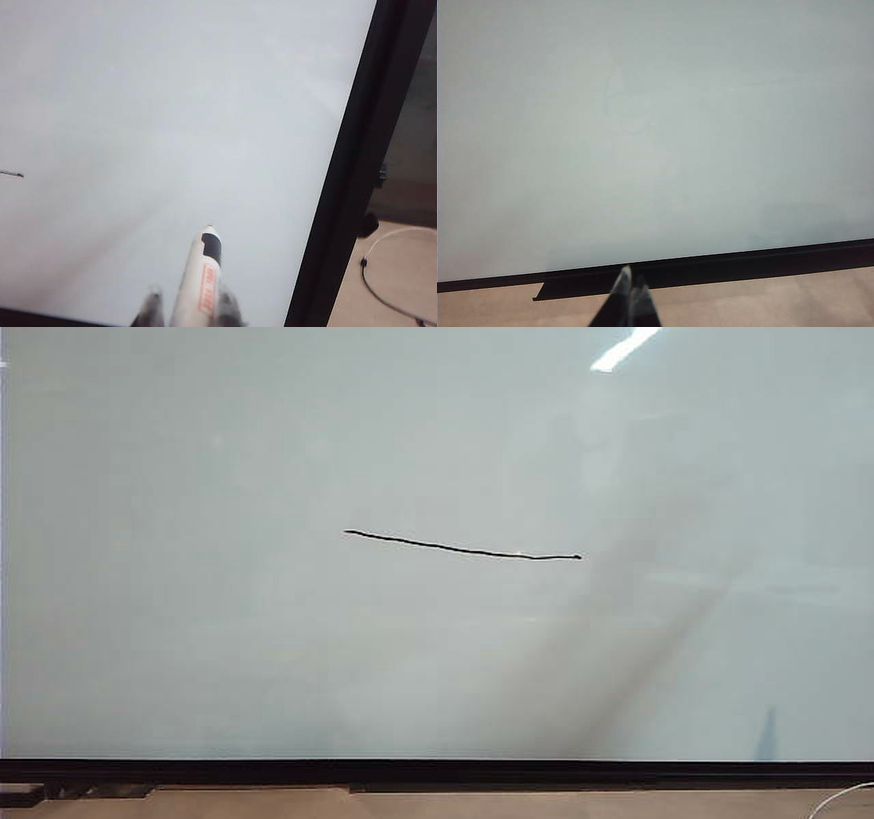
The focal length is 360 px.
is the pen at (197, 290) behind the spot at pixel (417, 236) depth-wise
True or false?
False.

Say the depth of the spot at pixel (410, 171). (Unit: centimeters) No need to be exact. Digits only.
200

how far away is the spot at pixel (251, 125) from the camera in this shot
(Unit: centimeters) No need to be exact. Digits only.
30

